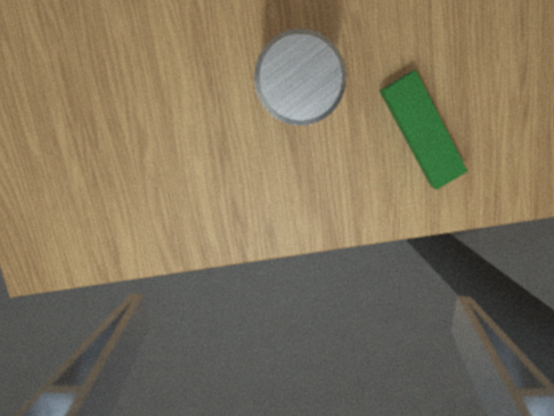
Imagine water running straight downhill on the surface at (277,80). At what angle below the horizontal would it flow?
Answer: 0 deg.
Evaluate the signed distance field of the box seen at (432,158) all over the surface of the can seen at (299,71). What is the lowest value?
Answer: 5 centimeters.
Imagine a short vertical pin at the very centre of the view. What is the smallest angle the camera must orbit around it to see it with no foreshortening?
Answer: 78 deg.
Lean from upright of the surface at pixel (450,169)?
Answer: 90 deg.
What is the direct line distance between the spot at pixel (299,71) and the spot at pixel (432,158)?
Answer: 18 centimeters.
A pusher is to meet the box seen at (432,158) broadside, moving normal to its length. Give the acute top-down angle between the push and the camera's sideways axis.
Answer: 33 deg.
